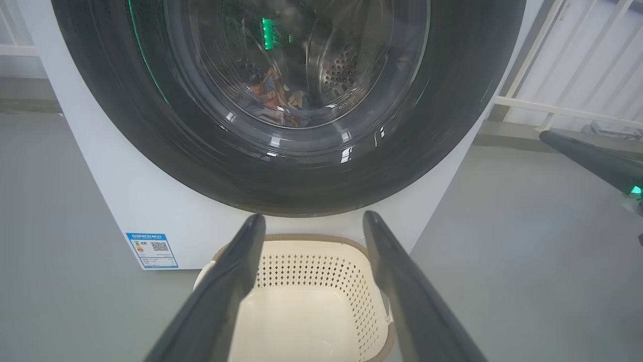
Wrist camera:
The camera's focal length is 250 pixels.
1. what depth is the washing machine door near x=126, y=126 at
I need it in inches.
around 10.8 inches
2. closer one? the spot at x=556, y=236 / the spot at x=303, y=184
the spot at x=303, y=184
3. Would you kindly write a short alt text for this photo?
A gripper's two dark fingers reach toward a cream basket in front of a white front-loading machine with a round, dark-rimmed door.
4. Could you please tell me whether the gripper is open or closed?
It is open.
5. What's the z-distance of the spot at x=88, y=267 from the camera in inches?
around 19.1 inches
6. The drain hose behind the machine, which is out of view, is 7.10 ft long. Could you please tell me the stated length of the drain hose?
The drain hose is stated to be 7.10 ft long.
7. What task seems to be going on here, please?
The robot seems to be doing laundry, with a basket placed in front of a washing machine.
